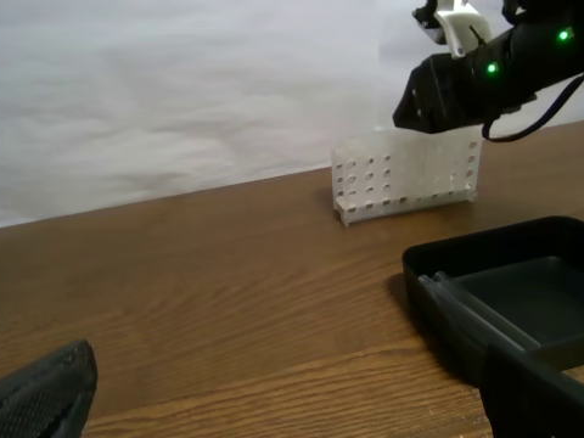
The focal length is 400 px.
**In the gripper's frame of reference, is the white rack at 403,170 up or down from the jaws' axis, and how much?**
85 mm down.

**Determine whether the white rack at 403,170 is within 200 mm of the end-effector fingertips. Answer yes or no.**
No.

